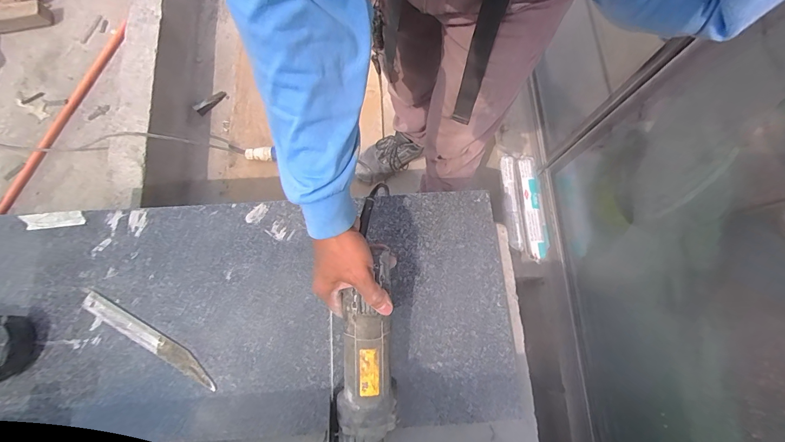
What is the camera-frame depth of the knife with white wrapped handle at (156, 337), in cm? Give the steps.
Edges: (83, 300), (217, 386)
True size across the view ≈ 22.4 cm
Apparent size = √((217 − 83)² + (386 − 300)²) = 159 px
Focal length ≈ 360 px
Depth = focal length × true size ÷ apparent size = 360 × 22.4 ÷ 159 = 50.7 cm
